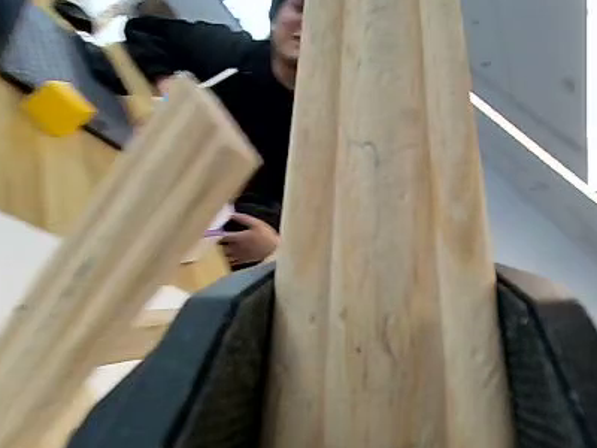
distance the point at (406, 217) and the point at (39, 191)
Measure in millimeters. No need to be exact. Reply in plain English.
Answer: From the point at (406, 217) to the point at (39, 191) it is 541 mm.
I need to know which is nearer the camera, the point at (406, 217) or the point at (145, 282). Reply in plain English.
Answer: Comparing the point at (406, 217) and the point at (145, 282), the smaller distance from the camera belongs to the point at (406, 217).
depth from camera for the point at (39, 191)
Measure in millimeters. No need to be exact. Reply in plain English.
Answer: The camera sees the point at (39, 191) at a depth of 540 mm.
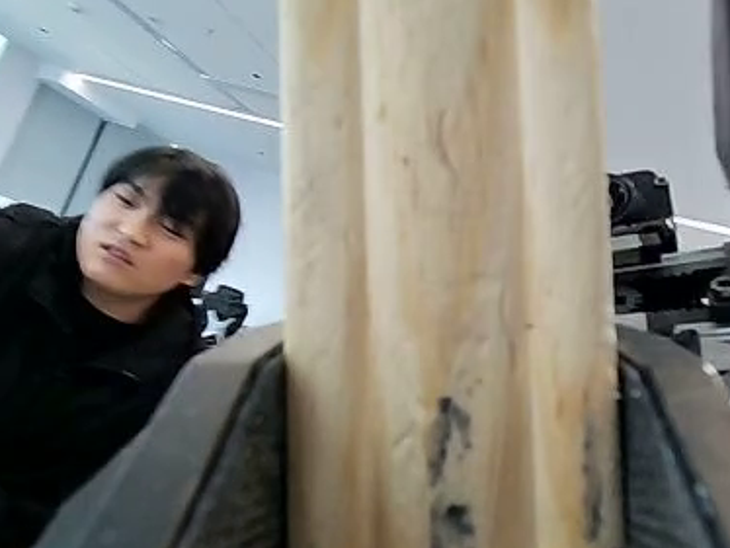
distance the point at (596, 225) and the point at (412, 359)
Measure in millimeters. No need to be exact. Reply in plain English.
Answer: From the point at (596, 225) to the point at (412, 359) it is 29 mm.
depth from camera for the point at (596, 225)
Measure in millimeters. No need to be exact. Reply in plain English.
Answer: The camera sees the point at (596, 225) at a depth of 73 mm.
